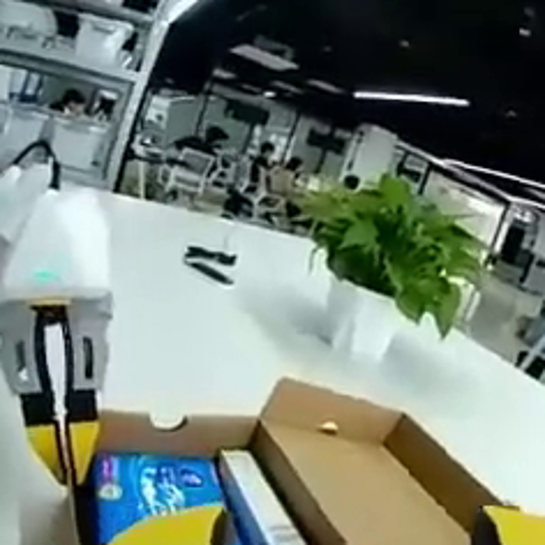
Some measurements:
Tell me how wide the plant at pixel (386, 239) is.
roughly 18.5 centimeters
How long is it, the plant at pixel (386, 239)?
roughly 32.7 centimeters
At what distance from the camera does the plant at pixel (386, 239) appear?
roughly 83.0 centimeters
